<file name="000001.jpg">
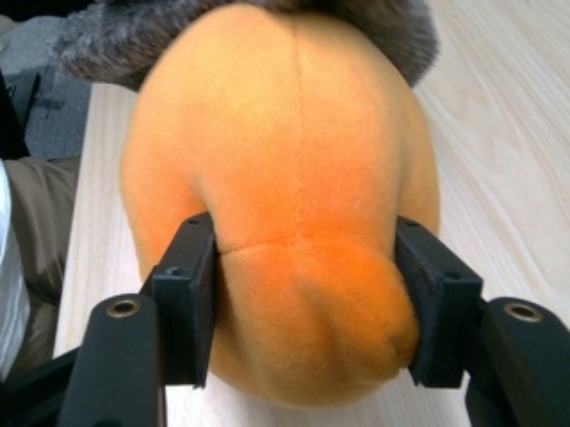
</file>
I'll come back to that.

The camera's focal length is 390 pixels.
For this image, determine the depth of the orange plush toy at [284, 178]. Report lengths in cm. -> ~8.2 centimeters
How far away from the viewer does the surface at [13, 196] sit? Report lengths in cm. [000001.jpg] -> ~29.8 centimeters
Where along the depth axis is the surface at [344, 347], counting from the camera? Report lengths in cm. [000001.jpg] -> ~8.0 centimeters
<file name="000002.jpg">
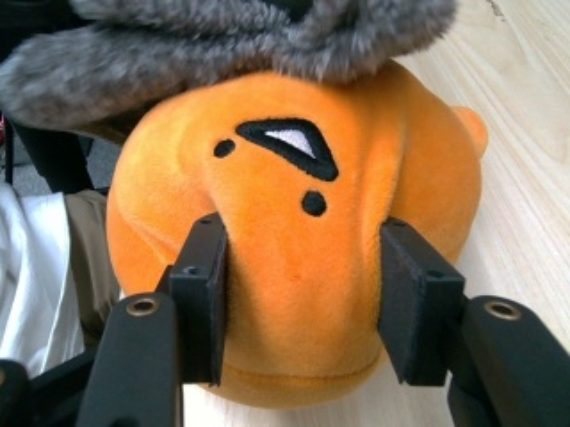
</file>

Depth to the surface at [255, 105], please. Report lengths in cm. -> ~9.7 centimeters
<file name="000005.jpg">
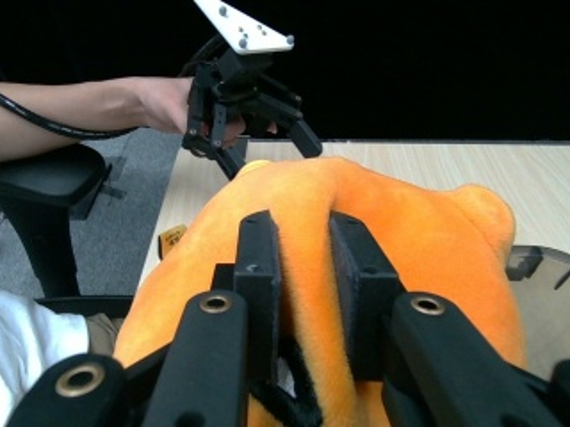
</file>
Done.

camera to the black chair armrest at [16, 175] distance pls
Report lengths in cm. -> ~40.9 centimeters
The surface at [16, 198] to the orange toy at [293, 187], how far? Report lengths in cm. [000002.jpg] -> ~33.2 centimeters
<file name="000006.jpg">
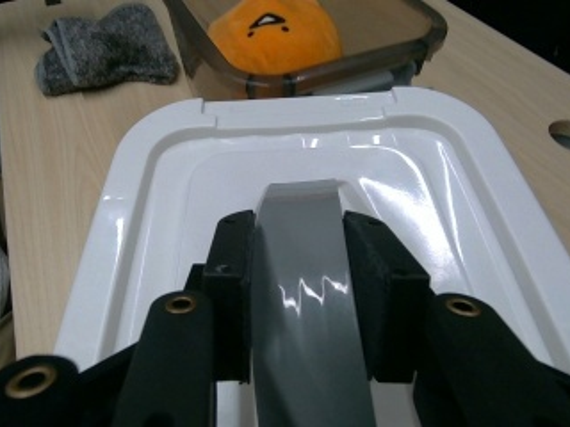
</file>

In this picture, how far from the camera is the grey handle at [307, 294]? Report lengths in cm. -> ~7.7 centimeters
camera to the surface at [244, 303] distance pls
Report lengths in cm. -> ~7.1 centimeters
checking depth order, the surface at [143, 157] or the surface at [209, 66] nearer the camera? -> The surface at [143, 157]
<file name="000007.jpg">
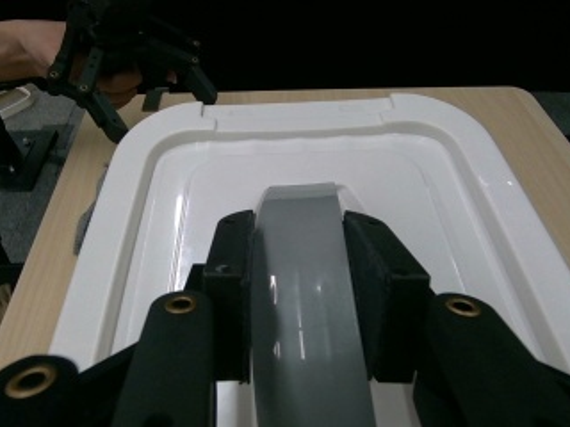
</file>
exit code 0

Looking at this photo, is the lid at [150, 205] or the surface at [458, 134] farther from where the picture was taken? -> The surface at [458, 134]
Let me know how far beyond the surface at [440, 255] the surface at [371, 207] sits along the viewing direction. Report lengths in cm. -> ~2.2 centimeters
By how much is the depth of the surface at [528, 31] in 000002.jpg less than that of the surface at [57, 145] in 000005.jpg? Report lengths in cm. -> 13.4 centimeters
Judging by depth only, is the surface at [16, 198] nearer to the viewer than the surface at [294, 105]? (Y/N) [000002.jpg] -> N
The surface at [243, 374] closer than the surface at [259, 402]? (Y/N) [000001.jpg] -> Y
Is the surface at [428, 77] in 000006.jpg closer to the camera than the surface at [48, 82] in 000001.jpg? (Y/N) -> Y
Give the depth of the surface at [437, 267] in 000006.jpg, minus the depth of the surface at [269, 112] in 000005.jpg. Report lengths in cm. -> -25.3 centimeters
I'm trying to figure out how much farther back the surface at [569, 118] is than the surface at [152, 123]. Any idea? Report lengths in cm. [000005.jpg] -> ~83.2 centimeters
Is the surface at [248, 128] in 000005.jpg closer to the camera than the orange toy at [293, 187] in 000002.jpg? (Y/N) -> N
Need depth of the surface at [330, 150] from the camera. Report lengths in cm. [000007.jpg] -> ~17.7 centimeters
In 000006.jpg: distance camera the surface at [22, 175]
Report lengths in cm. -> ~33.6 centimeters
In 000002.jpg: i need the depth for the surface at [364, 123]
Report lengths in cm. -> ~9.7 centimeters
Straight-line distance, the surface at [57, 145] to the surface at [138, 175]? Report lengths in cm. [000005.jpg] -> ~113.8 centimeters
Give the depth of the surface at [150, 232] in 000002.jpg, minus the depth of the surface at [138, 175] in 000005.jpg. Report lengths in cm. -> -141.5 centimeters
